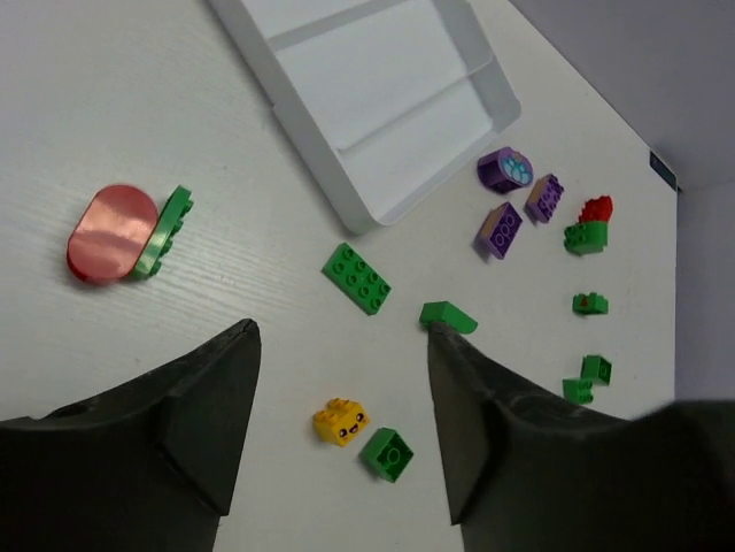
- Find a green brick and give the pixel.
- (387, 453)
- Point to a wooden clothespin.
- no wooden clothespin in view
